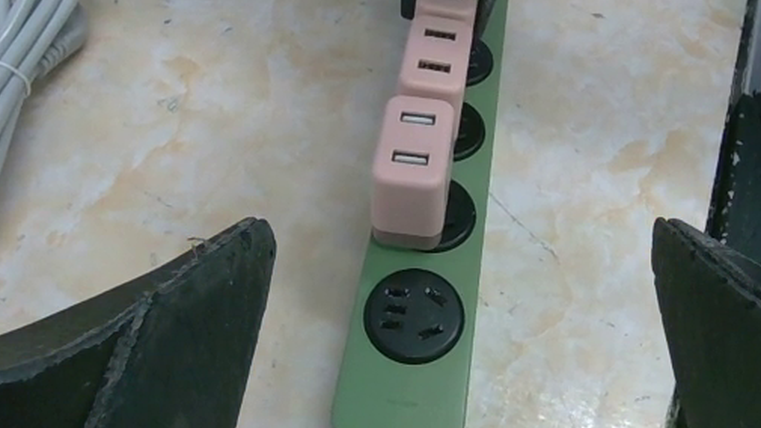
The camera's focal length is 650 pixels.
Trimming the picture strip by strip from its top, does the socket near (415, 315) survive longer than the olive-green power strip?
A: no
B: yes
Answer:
A
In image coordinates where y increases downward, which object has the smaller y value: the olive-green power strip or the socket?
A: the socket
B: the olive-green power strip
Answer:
A
